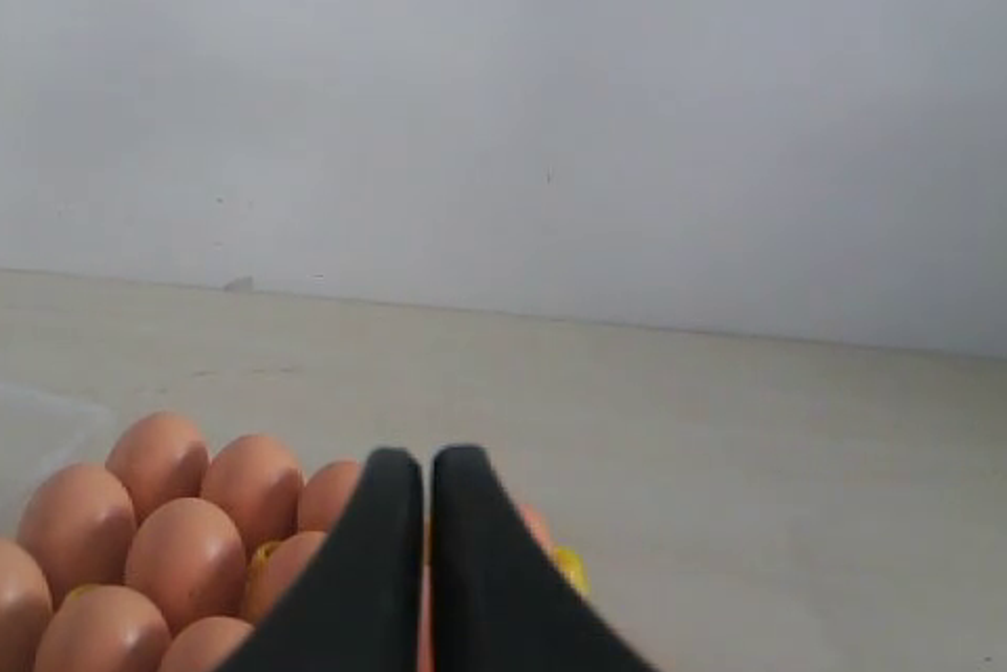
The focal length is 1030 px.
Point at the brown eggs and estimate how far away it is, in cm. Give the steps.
Position in the image: (179, 563)
Opposite edges: (145, 519), (236, 610)
Size in pixels = √((236 - 145)² + (610 - 519)²) = 129 px
True size ≈ 4.6 cm
Distance from the camera = focal length · true size / size in pixels = 1030 · 4.6 / 129 = 36.7 cm
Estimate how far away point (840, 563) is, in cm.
48.5
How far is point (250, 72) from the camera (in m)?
0.692
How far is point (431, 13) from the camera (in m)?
0.656
